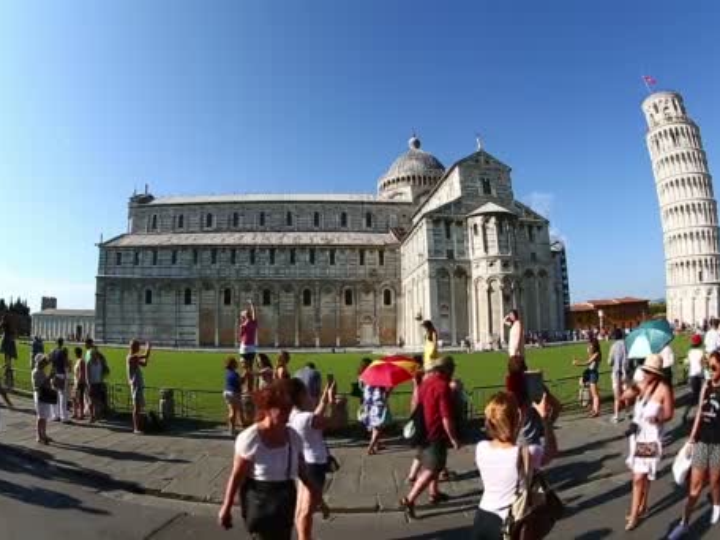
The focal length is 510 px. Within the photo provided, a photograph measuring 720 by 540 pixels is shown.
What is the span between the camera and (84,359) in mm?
11547

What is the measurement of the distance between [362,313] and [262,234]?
14.0 m

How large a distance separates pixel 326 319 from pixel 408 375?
147 ft

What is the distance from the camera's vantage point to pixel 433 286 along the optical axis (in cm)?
4342

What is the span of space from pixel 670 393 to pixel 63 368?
37.9 feet

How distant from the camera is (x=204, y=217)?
56.9 m

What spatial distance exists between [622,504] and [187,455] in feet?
21.8

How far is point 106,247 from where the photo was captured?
5178 cm

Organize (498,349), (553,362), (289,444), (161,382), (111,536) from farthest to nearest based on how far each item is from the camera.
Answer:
(498,349), (553,362), (161,382), (111,536), (289,444)

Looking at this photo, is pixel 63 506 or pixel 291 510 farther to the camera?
pixel 63 506

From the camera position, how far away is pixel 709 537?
17.8ft

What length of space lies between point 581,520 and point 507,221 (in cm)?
3871

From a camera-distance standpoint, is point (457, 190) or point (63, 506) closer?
point (63, 506)

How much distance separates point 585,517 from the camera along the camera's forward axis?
20.0ft

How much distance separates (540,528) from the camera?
11.6ft

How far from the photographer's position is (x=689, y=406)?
1157 cm

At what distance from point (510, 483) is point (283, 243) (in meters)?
49.5

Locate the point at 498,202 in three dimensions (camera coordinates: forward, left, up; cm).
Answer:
(4578, -1195, 585)

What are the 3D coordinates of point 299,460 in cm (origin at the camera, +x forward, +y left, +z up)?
(390, 47, -146)

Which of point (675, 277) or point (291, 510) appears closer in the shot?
point (291, 510)

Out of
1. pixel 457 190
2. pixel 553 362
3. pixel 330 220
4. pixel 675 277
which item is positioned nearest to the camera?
pixel 553 362

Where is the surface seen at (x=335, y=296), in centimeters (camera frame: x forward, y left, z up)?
(5242, 258, -267)

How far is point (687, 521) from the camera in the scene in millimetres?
5500
